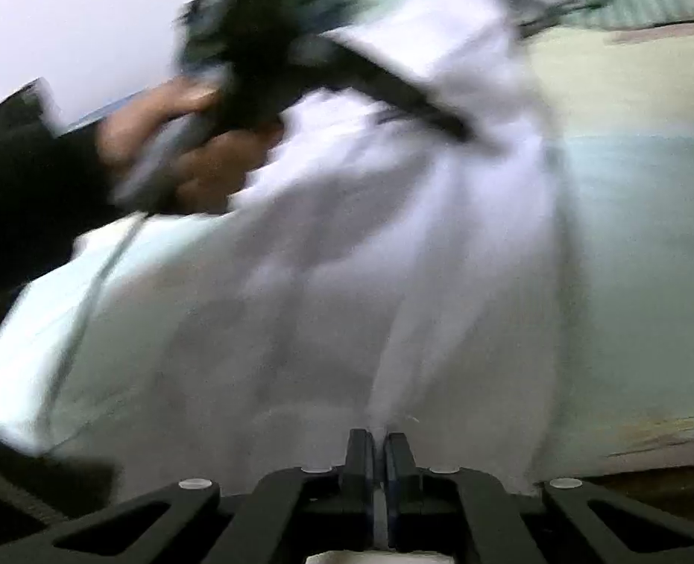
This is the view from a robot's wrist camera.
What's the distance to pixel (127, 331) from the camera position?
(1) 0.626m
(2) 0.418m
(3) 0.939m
(2)
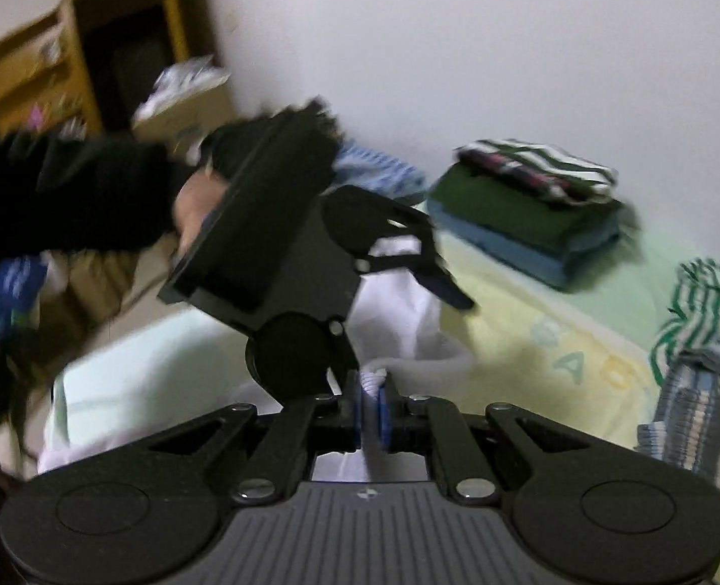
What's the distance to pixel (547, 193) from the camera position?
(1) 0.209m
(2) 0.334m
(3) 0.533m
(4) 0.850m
(2)
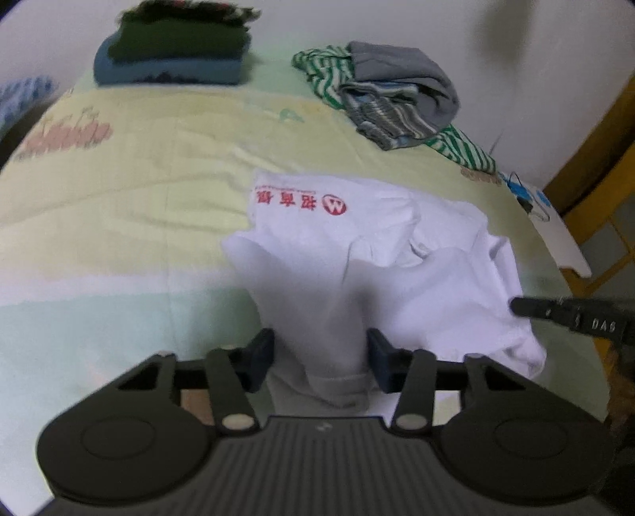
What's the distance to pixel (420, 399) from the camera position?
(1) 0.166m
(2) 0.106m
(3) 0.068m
(3)
